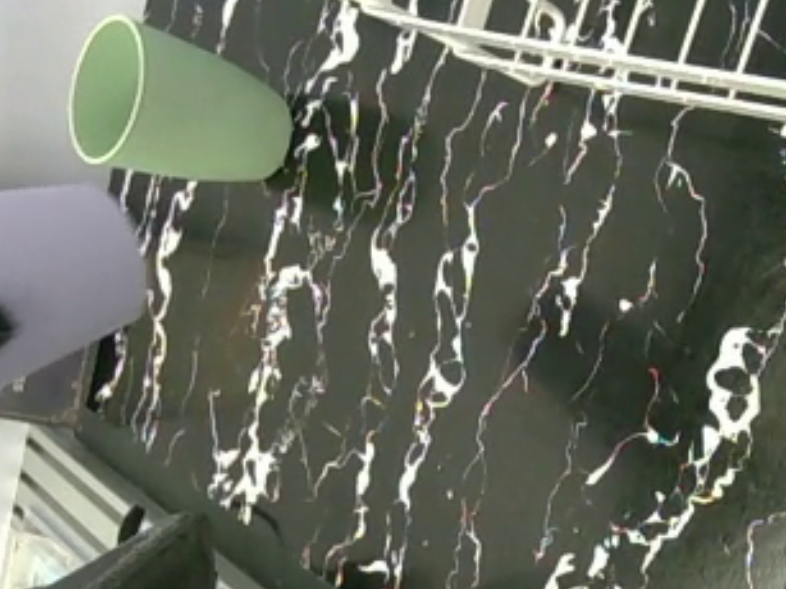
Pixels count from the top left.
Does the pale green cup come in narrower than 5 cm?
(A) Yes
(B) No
B
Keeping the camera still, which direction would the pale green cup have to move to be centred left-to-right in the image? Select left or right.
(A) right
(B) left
A
